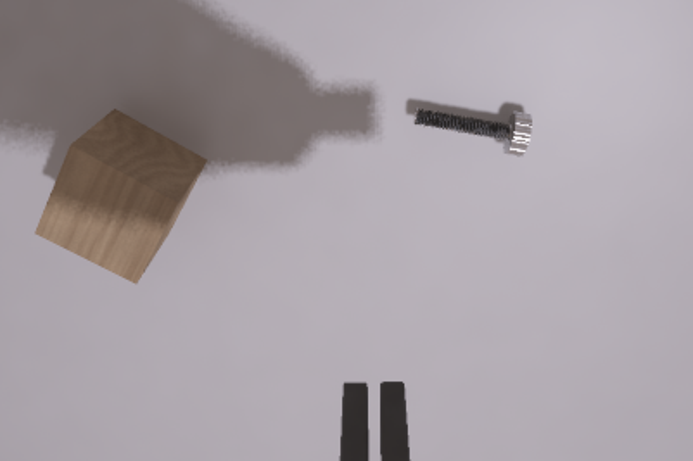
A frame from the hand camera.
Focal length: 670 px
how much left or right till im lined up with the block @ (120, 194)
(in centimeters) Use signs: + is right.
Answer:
-8.1
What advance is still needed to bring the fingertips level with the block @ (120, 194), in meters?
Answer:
0.085
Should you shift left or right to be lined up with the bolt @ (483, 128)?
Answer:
right
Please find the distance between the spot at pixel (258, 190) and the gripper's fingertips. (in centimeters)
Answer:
12.8
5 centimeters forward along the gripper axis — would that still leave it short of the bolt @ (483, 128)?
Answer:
Yes
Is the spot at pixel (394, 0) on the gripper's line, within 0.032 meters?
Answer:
No
